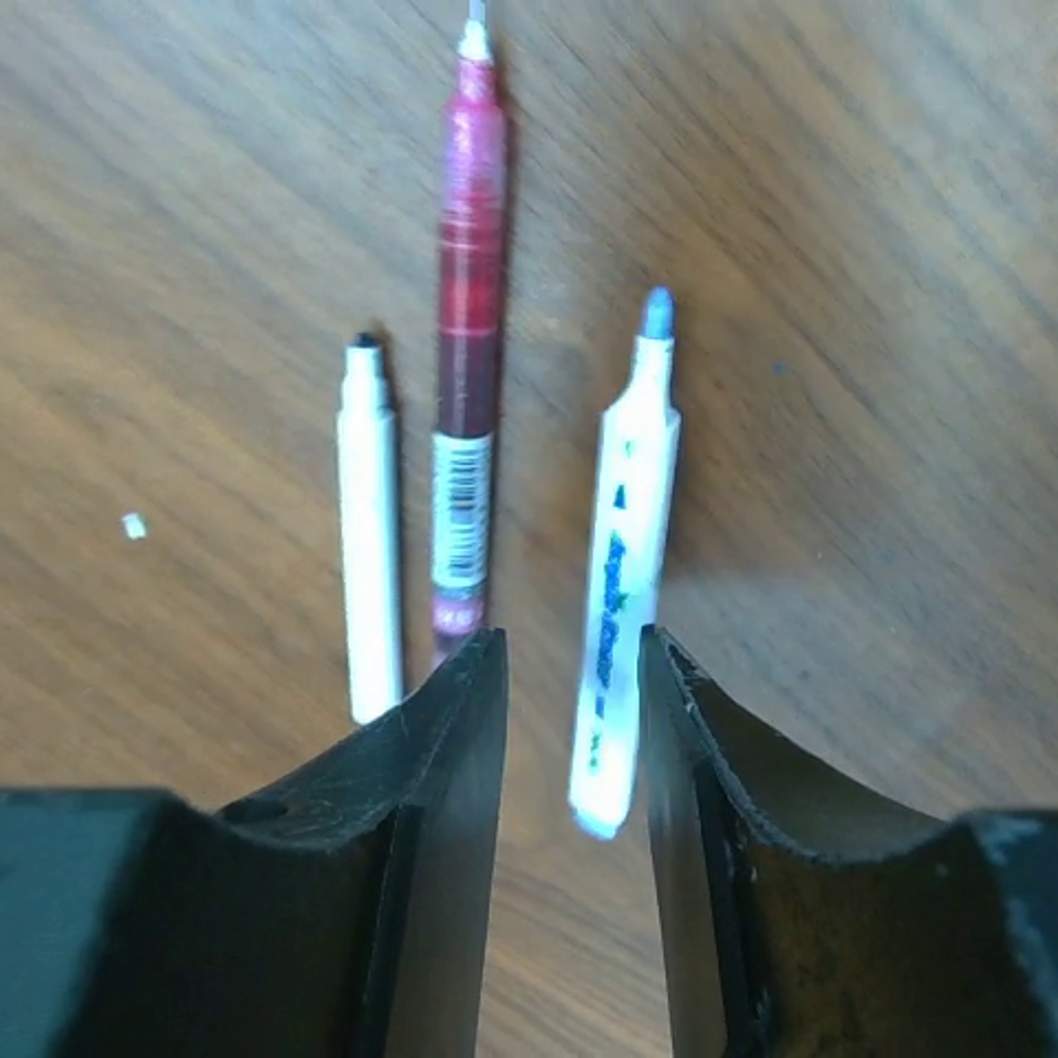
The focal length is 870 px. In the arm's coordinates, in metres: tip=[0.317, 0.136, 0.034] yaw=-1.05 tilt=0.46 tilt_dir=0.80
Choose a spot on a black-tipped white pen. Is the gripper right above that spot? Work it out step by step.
Black-tipped white pen: at (366, 532)
Where the gripper would land: (580, 606)
Offset right in the image: about -0.040 m
Offset up in the image: about 0.013 m
Image right, in the arm's axes = (cos(yaw), sin(yaw)) = (cos(-1.05), sin(-1.05)) = (0.498, -0.867)
Image up, in the arm's axes = (-sin(yaw), cos(yaw)) = (0.867, 0.498)
Move = offset right * image right + offset up * image up = -0.040 * (0.498, -0.867) + 0.013 * (0.867, 0.498) = (-0.009, 0.041) m
Goal = tip + move = (0.317, 0.136) + (-0.009, 0.041) = (0.308, 0.177) m
Length of the move = sqrt((-0.009)^2 + 0.041^2) = 0.042 m
Lined up (within 0.02 m)? 0.042 >= 0.02, so no
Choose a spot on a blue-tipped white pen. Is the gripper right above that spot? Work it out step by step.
Blue-tipped white pen: at (627, 574)
Where the gripper would land: (580, 606)
Offset right in the image: about 0.009 m
Offset up in the image: about 0.009 m
Image right, in the arm's axes = (cos(yaw), sin(yaw)) = (cos(-1.05), sin(-1.05)) = (0.498, -0.867)
Image up, in the arm's axes = (-sin(yaw), cos(yaw)) = (0.867, 0.498)
Move = offset right * image right + offset up * image up = 0.009 * (0.498, -0.867) + 0.009 * (0.867, 0.498) = (0.012, -0.003) m
Goal = tip + move = (0.317, 0.136) + (0.012, -0.003) = (0.329, 0.133) m
Length of the move = sqrt(0.012^2 + (-0.003)^2) = 0.012 m
Lined up (within 0.02 m)? 0.012 < 0.02, so yes
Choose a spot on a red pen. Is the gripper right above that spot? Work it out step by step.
Red pen: at (466, 331)
Where the gripper would land: (580, 606)
Offset right in the image: about -0.018 m
Offset up in the image: about 0.051 m
Image right, in the arm's axes = (cos(yaw), sin(yaw)) = (cos(-1.05), sin(-1.05)) = (0.498, -0.867)
Image up, in the arm's axes = (-sin(yaw), cos(yaw)) = (0.867, 0.498)
Move = offset right * image right + offset up * image up = -0.018 * (0.498, -0.867) + 0.051 * (0.867, 0.498) = (0.035, 0.041) m
Goal = tip + move = (0.317, 0.136) + (0.035, 0.041) = (0.352, 0.177) m
Length of the move = sqrt(0.035^2 + 0.041^2) = 0.054 m
Lined up (within 0.02 m)? 0.054 >= 0.02, so no
